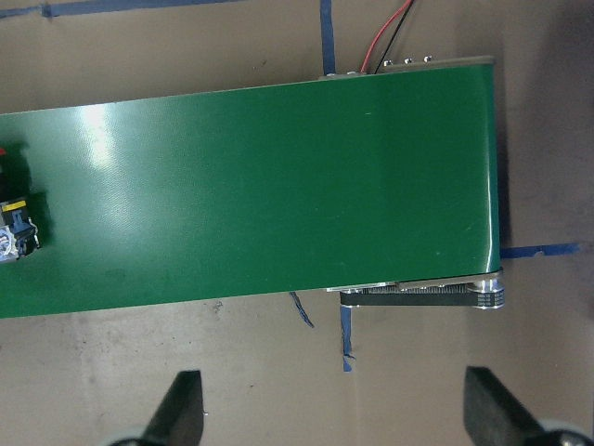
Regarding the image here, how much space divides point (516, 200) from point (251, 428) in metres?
0.325

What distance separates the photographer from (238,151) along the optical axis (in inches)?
12.24

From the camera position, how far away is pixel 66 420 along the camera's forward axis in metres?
0.416

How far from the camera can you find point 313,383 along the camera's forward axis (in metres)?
0.409

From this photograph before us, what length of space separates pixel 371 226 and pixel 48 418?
0.363 meters

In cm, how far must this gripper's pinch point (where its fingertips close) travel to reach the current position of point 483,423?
5.3

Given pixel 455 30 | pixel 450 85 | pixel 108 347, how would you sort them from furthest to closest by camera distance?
1. pixel 108 347
2. pixel 455 30
3. pixel 450 85

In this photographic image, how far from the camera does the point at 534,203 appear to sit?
38.5 centimetres

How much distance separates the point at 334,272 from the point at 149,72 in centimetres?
23.1

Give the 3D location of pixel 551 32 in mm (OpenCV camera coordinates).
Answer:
(215, -161, 364)

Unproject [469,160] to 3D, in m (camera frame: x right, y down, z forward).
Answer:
(0.123, -0.045, 0.311)

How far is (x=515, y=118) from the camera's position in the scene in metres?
0.374

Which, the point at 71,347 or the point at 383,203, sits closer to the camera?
the point at 383,203

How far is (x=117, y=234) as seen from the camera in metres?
0.319

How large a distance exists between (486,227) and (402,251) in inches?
2.52

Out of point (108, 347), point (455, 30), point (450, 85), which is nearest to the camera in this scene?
point (450, 85)

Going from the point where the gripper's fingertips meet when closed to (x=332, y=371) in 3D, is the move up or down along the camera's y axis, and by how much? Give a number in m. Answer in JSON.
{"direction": "down", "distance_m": 0.082}

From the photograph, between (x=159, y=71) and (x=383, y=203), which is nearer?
(x=383, y=203)

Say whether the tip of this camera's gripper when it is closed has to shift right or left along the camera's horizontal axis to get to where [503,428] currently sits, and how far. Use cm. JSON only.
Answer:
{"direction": "right", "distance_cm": 4.4}

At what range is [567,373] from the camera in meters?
0.407

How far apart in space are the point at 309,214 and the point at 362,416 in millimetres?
222

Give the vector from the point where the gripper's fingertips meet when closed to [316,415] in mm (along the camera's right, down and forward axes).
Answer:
(6, 127, 254)

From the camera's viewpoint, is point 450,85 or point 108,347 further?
point 108,347

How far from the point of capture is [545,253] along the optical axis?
391 mm

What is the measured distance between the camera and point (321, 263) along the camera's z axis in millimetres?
321

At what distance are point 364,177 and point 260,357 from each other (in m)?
0.202

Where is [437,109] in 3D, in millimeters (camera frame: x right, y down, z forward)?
(98, -81, 306)
